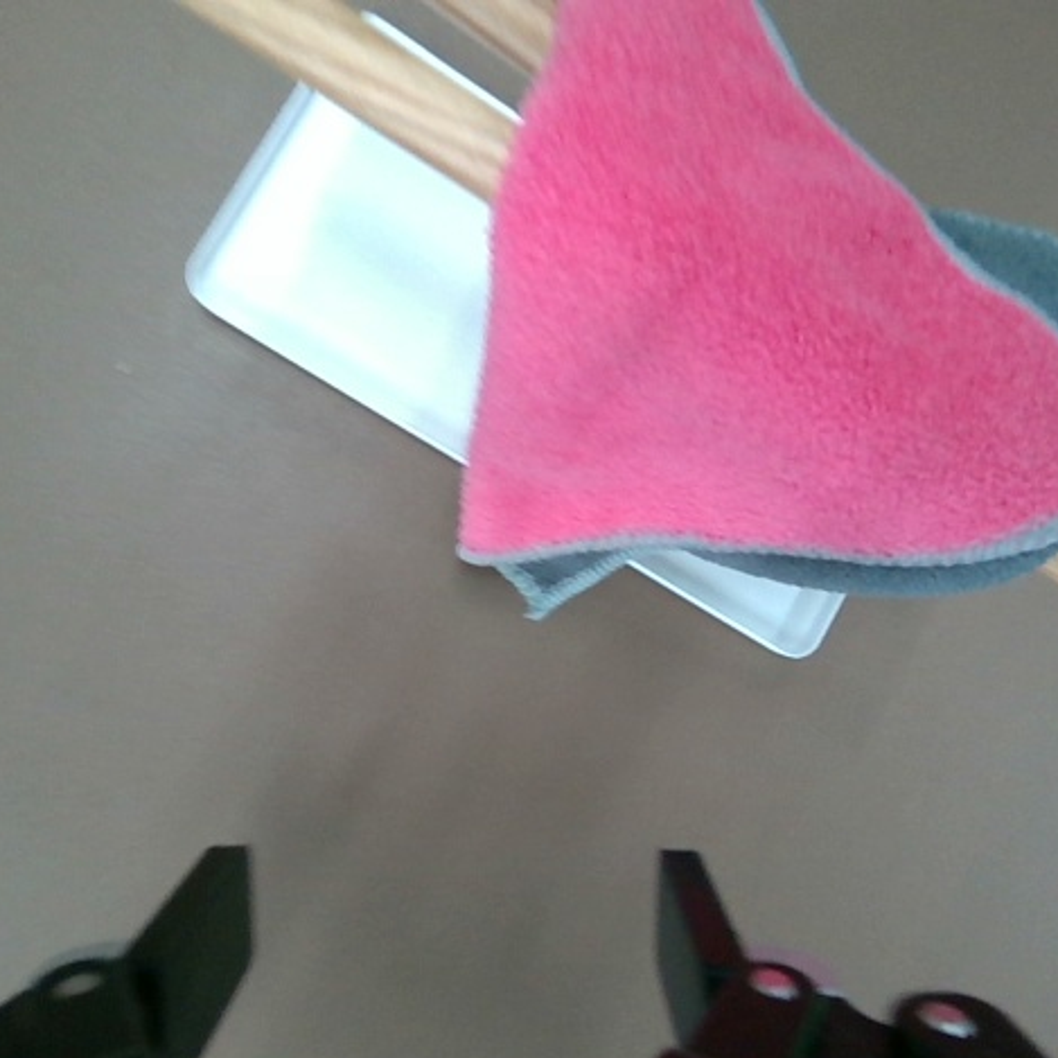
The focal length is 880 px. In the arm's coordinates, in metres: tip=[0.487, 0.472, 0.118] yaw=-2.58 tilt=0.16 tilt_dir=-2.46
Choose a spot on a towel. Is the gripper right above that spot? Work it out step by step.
Towel: pixel (747, 359)
Where the gripper would land: (420, 718)
Error right in the picture ≈ 0.046 m
Error up in the picture ≈ 0.093 m
Picture right, in the arm's axes = (cos(yaw), sin(yaw)) = (cos(-2.58), sin(-2.58)) = (-0.846, -0.533)
Picture up, in the arm's axes = (-sin(yaw), cos(yaw)) = (0.533, -0.846)
Move = error right × picture right + error up × picture up = 0.046 × (-0.846, -0.533) + 0.093 × (0.533, -0.846) = (0.011, -0.103) m
Target = tip + move = (0.487, 0.472) + (0.011, -0.103) = (0.498, 0.369) m
Distance to move = √(0.011² + (-0.103)²) = 0.104 m
Lined up (within 0.02 m)? 0.104 ≥ 0.02, so no
